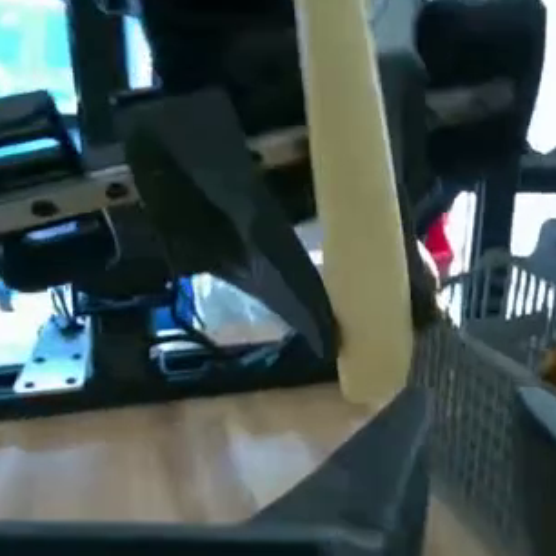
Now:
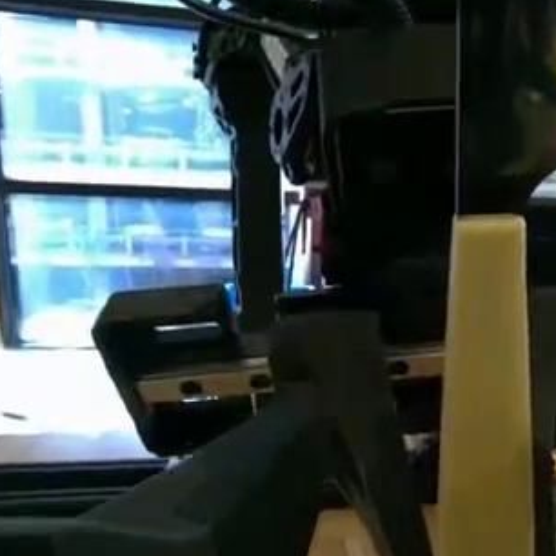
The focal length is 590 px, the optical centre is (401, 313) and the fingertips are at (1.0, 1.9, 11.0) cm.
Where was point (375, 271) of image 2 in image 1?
[212, 63]
